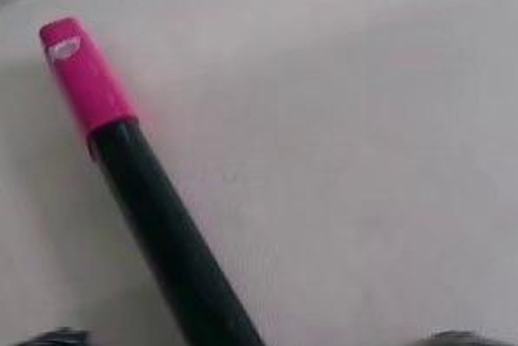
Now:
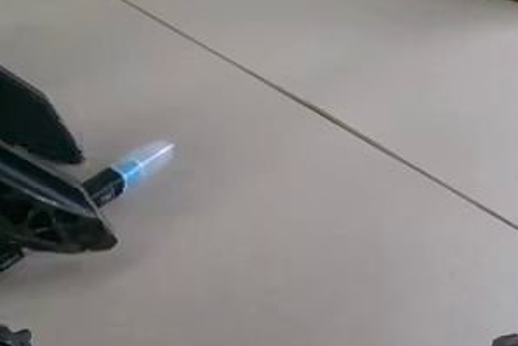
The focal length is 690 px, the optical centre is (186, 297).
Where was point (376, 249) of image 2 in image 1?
[492, 92]
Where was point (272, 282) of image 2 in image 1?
[245, 148]
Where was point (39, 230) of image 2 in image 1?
moved
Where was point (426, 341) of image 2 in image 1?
out of view
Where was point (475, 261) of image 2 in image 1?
out of view
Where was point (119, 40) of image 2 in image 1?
out of view
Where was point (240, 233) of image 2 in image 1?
[223, 46]
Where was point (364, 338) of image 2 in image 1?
[398, 289]
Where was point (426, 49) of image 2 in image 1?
out of view
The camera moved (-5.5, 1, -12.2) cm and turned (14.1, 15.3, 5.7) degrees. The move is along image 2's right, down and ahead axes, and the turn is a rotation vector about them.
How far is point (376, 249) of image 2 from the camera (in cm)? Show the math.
Match in image 1: (492, 92)
Lens distortion: small
Corrected for the turn = (492, 92) rotated by (-14.1, -15.3, -5.7) degrees = (271, 259)
Disparity in x = 271 − 376 = -105 px
Pixels from centre = 271 − 186 = 85 px
Depth = (focal length × move right − pixels from centre × move ahead) / disparity = (690 × (-5.5) − 85 × (-12.2)) / (-105) = (-3795 − (-1037)) / (-105) = -2758 / (-105) = 26.3 cm
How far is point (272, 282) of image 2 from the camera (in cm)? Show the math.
Match in image 1: (245, 148)
Lens distortion: small
Corrected for the turn = (245, 148) rotated by (-14.1, -15.3, -5.7) degrees = (53, 324)
Disparity in x = 53 − 272 = -219 px
Pixels from centre = 53 − 186 = -133 px
Depth = (focal length × move right − pixels from centre × move ahead) / disparity = (690 × (-5.5) − (-133) × (-12.2)) / (-219) = (-3795 − 1622.6) / (-219) = -5417.6 / (-219) = 24.7 cm
